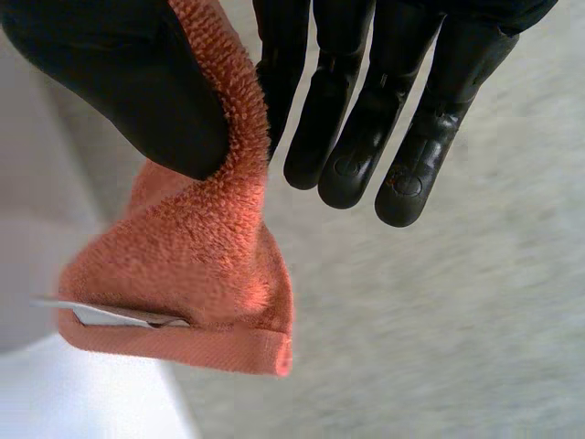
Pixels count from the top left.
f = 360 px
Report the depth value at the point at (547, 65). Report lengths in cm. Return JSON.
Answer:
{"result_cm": 55.5}
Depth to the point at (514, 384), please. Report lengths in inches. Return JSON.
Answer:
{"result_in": 22.6}
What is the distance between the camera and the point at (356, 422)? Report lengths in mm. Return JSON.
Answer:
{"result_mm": 573}
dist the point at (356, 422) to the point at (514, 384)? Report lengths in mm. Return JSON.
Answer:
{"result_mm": 261}
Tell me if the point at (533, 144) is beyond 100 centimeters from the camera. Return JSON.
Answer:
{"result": false}
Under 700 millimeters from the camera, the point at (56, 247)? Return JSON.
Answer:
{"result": true}
